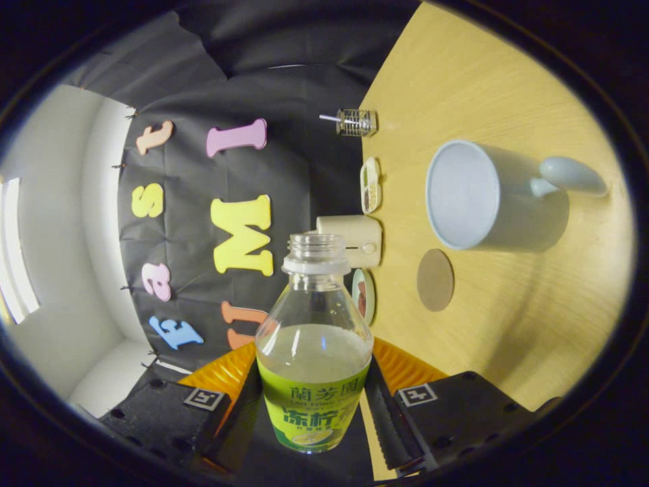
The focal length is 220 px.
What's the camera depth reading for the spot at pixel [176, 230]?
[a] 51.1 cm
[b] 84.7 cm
b
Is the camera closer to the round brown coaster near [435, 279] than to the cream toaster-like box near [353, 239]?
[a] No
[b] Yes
b
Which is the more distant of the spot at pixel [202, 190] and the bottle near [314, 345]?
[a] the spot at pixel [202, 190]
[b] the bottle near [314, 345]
a
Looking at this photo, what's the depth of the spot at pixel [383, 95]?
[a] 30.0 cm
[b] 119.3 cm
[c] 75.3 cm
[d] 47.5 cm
d
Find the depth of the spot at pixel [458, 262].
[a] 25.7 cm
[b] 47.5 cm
a
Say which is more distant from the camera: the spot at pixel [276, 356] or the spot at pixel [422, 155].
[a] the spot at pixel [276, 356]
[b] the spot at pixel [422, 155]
b
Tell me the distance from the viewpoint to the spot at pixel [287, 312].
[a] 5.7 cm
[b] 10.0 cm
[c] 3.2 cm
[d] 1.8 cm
b
